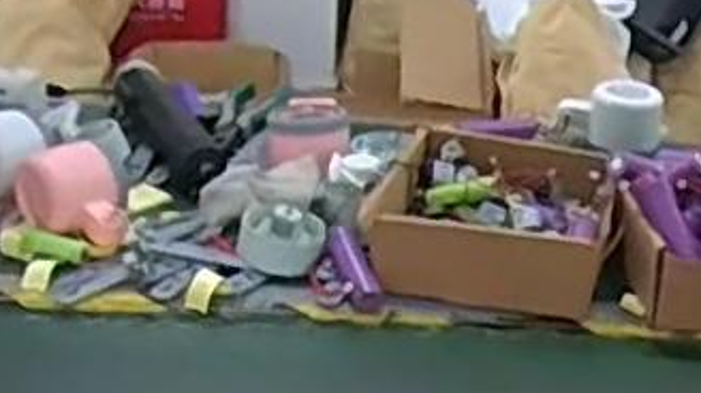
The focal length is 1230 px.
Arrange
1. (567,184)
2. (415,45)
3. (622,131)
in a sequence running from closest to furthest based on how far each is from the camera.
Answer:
(567,184), (622,131), (415,45)

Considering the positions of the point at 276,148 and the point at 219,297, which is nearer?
the point at 219,297

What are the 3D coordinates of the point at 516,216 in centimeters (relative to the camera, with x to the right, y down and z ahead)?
(10.8, 1.3, 79.5)

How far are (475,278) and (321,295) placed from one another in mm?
98

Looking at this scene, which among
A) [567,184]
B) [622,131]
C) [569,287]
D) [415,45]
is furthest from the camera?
[415,45]

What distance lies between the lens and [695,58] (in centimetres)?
284.9

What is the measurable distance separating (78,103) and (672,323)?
1.743 feet

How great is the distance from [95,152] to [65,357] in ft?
0.587

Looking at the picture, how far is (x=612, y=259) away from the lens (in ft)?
2.709

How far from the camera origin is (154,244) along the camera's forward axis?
79.1cm

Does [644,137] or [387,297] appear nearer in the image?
[387,297]

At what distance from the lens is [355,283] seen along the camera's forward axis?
29.59 inches

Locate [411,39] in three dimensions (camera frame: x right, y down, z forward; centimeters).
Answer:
(12.9, -33.1, 259.2)

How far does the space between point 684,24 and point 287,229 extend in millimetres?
2257

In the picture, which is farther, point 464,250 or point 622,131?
point 622,131

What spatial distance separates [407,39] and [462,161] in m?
1.736

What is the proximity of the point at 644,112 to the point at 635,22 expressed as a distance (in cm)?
192.9

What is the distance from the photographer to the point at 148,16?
2902mm

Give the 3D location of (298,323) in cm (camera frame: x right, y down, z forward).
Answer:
(-3.1, 7.7, 74.6)

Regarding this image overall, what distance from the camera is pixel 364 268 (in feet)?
2.515

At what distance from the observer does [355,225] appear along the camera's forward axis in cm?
77.7

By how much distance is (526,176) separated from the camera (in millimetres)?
861

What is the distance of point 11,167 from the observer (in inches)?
34.59
